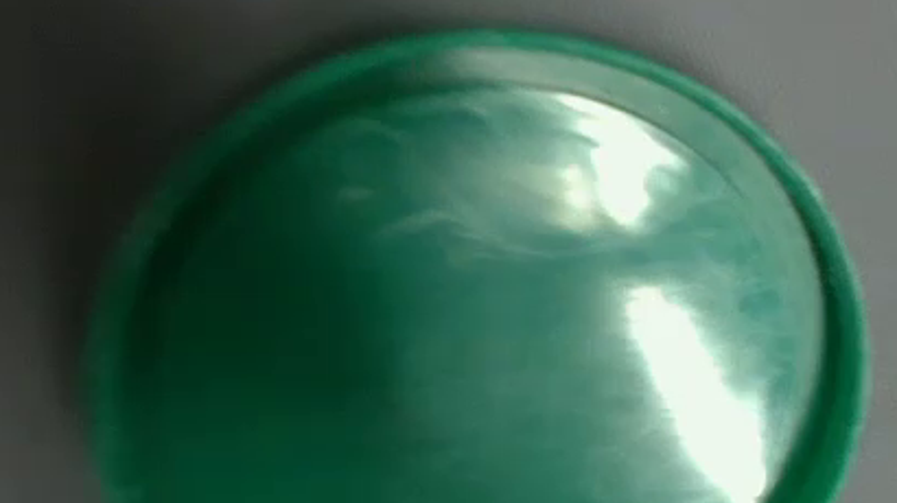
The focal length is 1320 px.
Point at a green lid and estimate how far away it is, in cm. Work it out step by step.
Position in the image: (475, 274)
Endpoints: (88, 346), (865, 361)
Size in pixels = √((865 − 88)² + (361 − 346)²) = 777 px
Physical size ≈ 8.5 cm
Depth = focal length × physical size ÷ size in pixels = 1320 × 8.5 ÷ 777 = 14.4 cm
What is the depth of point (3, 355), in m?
0.149
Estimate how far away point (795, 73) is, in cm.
13.3
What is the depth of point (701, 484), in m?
0.151
